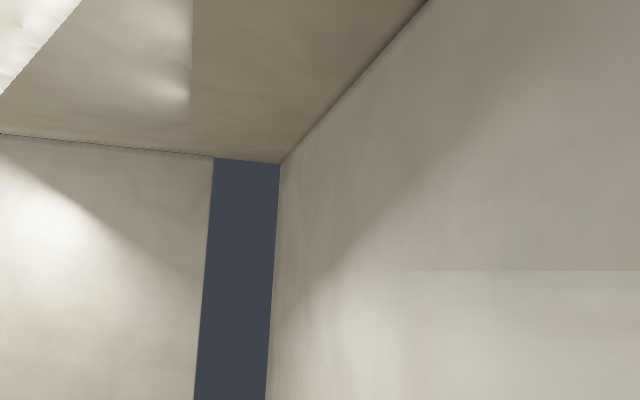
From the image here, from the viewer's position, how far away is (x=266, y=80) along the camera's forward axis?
1.291 metres

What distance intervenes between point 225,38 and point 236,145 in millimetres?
1305

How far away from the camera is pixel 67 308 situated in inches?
91.34

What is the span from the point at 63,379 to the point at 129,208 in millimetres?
1183

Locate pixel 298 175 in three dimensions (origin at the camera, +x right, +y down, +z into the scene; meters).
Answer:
(-0.130, -0.148, 2.097)

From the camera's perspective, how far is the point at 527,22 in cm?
52.3

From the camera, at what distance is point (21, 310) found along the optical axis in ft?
7.385

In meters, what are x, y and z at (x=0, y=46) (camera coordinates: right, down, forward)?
(-1.052, -0.506, 1.143)

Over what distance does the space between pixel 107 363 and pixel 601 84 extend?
9.563ft

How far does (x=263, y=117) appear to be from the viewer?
67.22 inches

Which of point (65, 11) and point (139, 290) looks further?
point (139, 290)

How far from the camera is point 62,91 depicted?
1.508 meters

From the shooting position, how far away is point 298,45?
3.412ft

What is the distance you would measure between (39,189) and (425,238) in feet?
8.698

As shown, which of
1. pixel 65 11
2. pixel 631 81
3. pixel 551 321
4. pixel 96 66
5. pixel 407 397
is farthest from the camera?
pixel 96 66

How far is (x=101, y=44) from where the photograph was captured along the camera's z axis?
1.095m

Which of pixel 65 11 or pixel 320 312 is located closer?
pixel 65 11

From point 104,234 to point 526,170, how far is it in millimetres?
2642

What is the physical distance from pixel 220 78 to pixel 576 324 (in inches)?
49.74

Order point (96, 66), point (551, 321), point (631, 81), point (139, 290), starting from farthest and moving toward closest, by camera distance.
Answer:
point (139, 290) → point (96, 66) → point (551, 321) → point (631, 81)

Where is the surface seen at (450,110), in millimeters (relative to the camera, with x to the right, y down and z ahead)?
(260, -178, 690)

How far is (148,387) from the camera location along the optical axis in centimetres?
241.0

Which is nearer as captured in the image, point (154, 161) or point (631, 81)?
point (631, 81)
